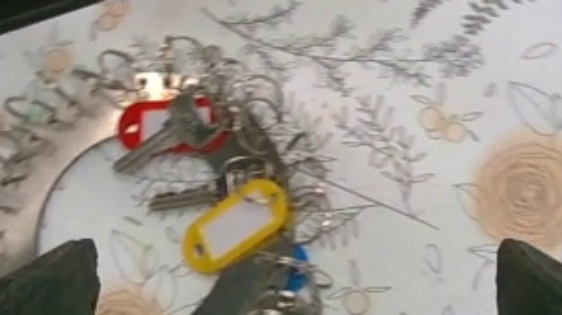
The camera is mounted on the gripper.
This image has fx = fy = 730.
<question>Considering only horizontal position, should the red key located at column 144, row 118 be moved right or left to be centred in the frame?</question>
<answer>Right.</answer>
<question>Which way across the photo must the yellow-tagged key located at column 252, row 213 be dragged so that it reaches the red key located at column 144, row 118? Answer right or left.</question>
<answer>Left.</answer>
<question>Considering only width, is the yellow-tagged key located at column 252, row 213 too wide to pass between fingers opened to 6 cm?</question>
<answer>No.</answer>
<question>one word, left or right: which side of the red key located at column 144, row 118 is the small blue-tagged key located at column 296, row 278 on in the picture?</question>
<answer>Right.</answer>
